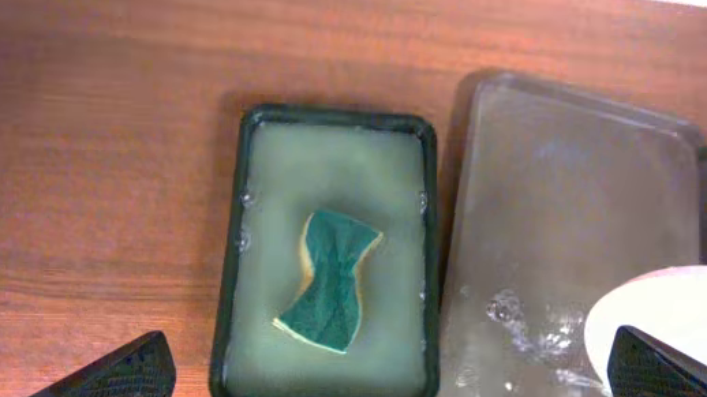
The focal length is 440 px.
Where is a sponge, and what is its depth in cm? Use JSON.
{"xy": [321, 318], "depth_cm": 38.0}
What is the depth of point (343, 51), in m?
0.499
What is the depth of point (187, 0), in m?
0.487
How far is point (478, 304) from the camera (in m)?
0.436
